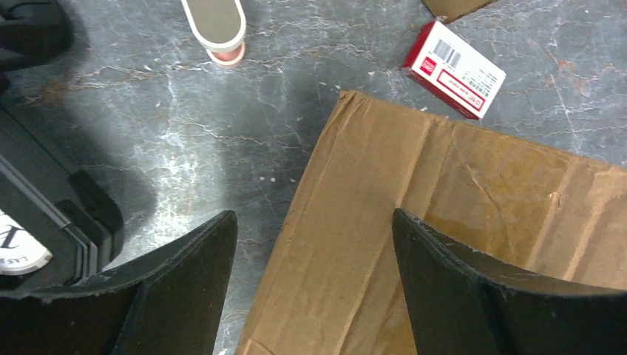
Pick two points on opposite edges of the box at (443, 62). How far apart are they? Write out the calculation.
Actual span ≈ 7.2 cm
Edge pixels: (415, 42), (493, 99)
Span in the image = √((493 − 415)² + (99 − 42)²) = 97 px
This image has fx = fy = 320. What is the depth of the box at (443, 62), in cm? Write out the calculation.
Distance = focal length × actual span ÷ span in the image = 320 × 7.2 ÷ 97 = 23.8 cm
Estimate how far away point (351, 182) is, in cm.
15.4
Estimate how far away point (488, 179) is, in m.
0.13
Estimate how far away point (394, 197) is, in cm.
14.7
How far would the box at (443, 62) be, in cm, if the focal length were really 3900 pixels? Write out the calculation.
Distance = focal length × actual span ÷ span in the image = 3900 × 7.2 ÷ 97 = 289.5 cm
